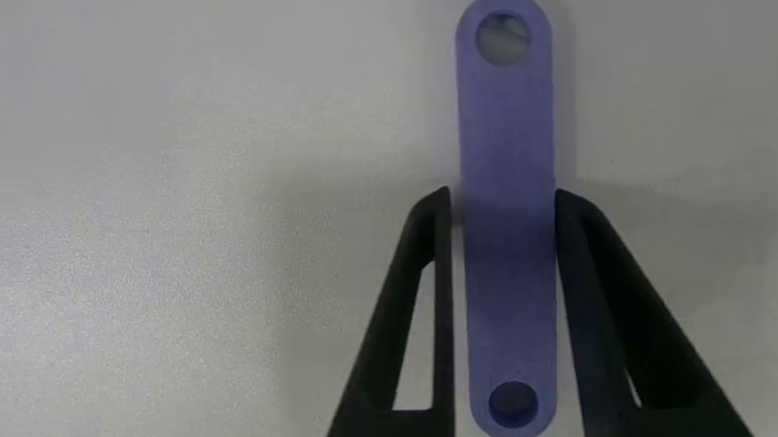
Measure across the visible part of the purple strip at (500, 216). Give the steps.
Real span: about 1.7 cm
Edges: (462, 218), (552, 215)
Span in the image = sqrt((552 - 462)^2 + (218 - 215)^2) = 90 px
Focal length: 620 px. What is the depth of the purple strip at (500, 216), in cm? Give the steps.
Distance = focal length * real span / span in the image = 620 * 1.7 / 90 = 11.7 cm
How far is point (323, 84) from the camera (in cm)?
12.3
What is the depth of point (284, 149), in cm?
12.5
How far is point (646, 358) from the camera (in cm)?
9.2
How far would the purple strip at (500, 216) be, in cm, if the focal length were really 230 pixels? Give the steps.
Distance = focal length * real span / span in the image = 230 * 1.7 / 90 = 4.3 cm
